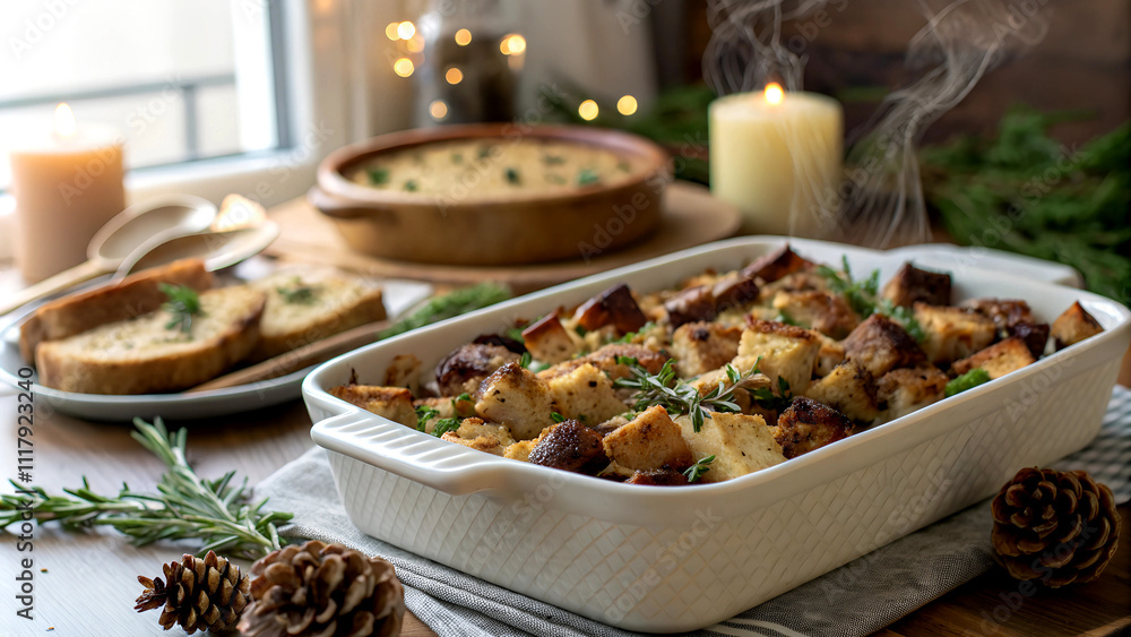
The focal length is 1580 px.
<question>Find the distance between the pine cone at pixel (1054, 526) and the camera.
A: 1110 mm
B: 669 mm
C: 403 mm
D: 1841 mm</question>
<answer>B</answer>
<question>depth from camera for the round wooden platter at pixel (666, 239)
A: 1040 mm
B: 1722 mm
C: 628 mm</question>
<answer>A</answer>
<question>Tell me whether the sliced bread at pixel (157, 349) is closer to the camera than the fresh thyme sprig at pixel (680, 390).
A: Yes
B: No</question>
<answer>B</answer>
<question>Report the point-to-point distance between the round wooden platter at pixel (666, 239) and the sliced bread at pixel (157, 349).
A: 364 mm
B: 187 mm</question>
<answer>A</answer>
<question>What distance is the wooden serving bowl at pixel (493, 215) from the camera at?
A: 967 mm
B: 1696 mm
C: 552 mm</question>
<answer>A</answer>
